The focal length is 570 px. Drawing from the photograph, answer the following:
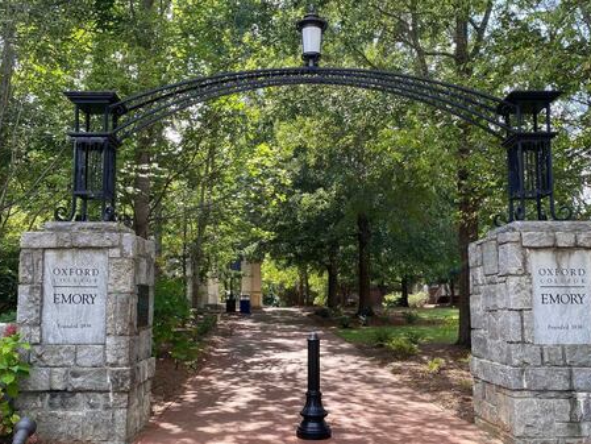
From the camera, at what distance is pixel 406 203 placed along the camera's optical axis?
51.4 feet

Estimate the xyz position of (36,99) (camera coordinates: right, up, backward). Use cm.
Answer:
(-454, 214, -992)

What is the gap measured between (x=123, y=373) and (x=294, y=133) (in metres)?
12.4

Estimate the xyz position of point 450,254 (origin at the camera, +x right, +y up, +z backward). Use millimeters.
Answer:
(6010, -1272, -21885)

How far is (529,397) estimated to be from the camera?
19.0 ft

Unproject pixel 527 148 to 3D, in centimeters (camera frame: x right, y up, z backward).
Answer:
(270, 86, -659)

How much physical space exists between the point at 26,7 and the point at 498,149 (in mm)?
7931

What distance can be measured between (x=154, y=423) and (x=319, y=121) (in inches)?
414

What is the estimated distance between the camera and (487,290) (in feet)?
21.5

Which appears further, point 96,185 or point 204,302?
point 204,302

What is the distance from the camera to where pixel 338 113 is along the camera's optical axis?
15.0 meters

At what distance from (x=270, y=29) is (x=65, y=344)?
1061 centimetres

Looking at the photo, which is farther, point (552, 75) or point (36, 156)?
point (36, 156)

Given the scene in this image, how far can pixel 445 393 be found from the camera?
9078mm

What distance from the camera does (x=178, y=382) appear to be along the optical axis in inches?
392

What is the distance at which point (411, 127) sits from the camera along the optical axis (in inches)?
458

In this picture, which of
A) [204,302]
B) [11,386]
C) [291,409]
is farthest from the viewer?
[204,302]

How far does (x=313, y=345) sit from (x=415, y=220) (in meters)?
10.6

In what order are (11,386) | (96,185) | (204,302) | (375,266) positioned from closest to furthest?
(11,386)
(96,185)
(375,266)
(204,302)

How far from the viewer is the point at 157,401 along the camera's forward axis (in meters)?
8.39

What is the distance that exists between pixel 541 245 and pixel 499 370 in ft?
4.66

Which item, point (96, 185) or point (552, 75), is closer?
point (96, 185)

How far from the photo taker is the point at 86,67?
11.3 meters
